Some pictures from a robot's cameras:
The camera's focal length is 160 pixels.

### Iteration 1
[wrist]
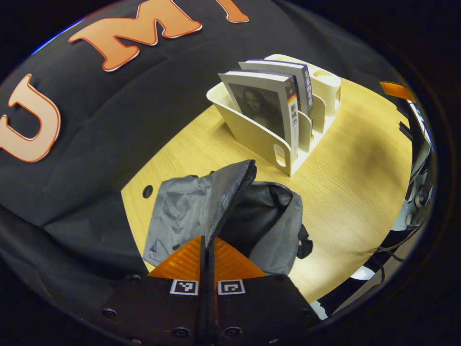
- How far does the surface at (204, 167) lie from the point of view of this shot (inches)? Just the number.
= 19.3
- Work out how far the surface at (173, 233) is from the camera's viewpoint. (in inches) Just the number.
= 14.6
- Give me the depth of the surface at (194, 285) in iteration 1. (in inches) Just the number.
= 2.4
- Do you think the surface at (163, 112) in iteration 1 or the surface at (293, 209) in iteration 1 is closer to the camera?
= surface at (293, 209) in iteration 1

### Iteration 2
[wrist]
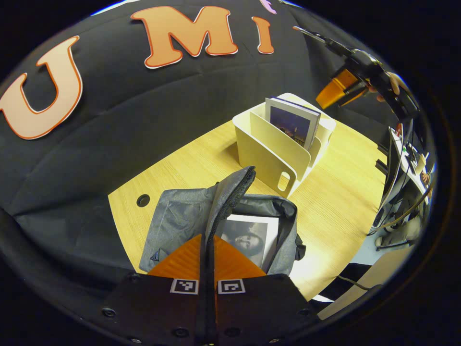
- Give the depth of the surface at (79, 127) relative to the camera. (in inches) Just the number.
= 10.1
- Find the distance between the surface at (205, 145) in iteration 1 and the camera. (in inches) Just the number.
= 21.0
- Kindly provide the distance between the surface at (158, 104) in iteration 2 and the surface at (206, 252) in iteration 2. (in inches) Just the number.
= 19.7
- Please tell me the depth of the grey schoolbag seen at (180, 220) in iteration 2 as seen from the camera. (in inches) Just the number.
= 16.0
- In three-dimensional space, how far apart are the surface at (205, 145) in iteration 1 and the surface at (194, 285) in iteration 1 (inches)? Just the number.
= 20.2
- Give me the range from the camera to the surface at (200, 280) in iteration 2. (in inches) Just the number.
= 2.7
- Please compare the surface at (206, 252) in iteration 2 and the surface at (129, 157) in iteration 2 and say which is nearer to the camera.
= surface at (206, 252) in iteration 2
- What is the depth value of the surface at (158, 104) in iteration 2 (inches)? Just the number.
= 16.4
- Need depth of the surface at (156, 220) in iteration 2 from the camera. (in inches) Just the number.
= 16.1
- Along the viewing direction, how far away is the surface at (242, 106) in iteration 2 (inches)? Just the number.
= 27.9
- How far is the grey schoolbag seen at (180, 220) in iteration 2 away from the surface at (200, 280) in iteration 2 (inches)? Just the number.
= 14.6
